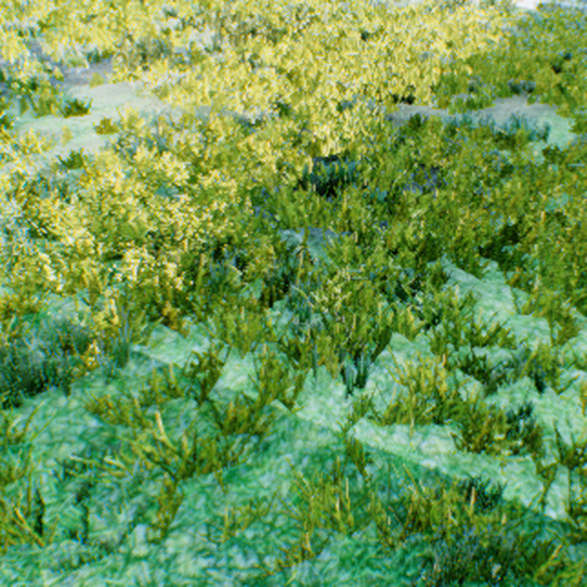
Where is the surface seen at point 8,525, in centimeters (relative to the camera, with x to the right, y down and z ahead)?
(-92, 75, 215)

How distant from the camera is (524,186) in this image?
428cm

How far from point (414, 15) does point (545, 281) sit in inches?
348

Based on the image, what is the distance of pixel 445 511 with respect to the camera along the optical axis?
2162 millimetres

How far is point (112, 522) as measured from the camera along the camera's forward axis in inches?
89.1

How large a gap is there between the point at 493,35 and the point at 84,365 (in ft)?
28.5

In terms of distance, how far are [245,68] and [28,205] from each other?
11.1 feet

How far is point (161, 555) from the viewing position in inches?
84.8

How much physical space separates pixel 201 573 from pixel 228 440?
21.7 inches

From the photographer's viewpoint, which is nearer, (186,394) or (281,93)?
(186,394)

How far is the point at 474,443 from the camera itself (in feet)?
7.91

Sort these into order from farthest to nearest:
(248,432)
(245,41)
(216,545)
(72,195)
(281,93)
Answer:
(245,41) > (281,93) > (72,195) > (248,432) > (216,545)

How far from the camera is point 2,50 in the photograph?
7317mm

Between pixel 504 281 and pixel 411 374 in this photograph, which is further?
pixel 504 281

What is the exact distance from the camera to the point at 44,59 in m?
7.26

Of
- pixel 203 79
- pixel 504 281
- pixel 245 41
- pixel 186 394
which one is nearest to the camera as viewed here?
pixel 186 394

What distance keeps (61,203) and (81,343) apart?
1.35 meters

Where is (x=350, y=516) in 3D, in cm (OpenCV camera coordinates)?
(22, 79, 216)

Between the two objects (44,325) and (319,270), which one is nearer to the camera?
(44,325)

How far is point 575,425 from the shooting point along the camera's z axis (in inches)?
99.8

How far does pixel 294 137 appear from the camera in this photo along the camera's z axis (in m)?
5.00

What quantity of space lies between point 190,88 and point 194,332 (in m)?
4.03

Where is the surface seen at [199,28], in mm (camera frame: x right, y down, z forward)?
(-1308, -3844, 8338)
